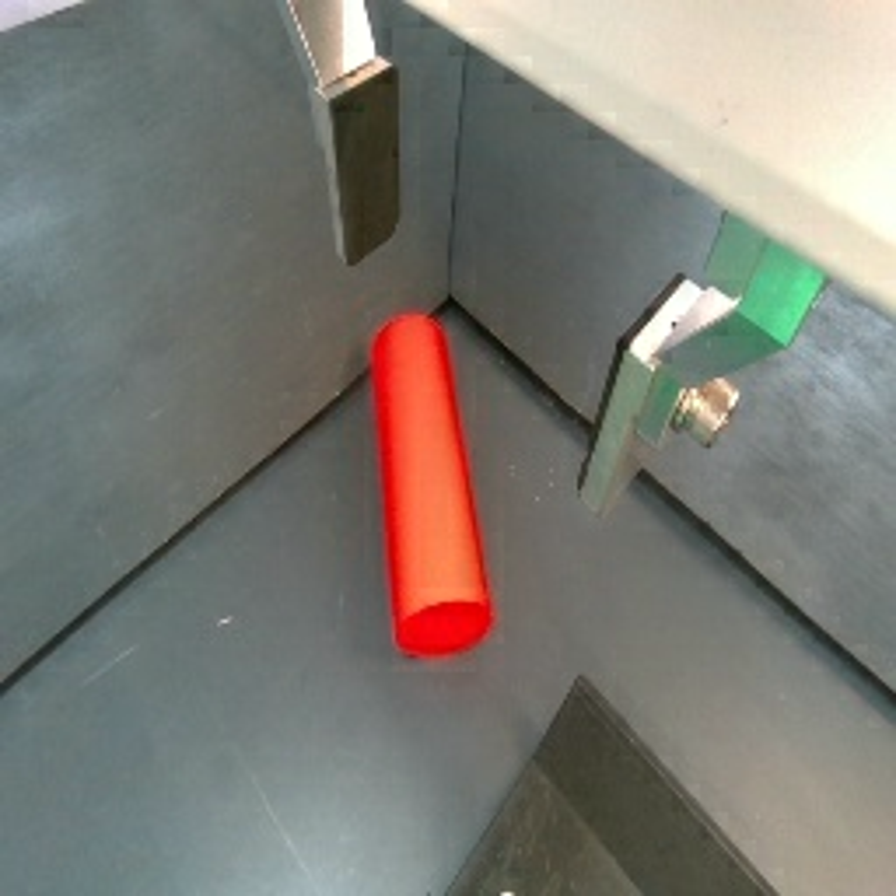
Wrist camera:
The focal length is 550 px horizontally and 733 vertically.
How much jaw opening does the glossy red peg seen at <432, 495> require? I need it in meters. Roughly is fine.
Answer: About 0.05 m
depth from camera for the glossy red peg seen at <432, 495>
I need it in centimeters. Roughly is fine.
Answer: About 28 cm
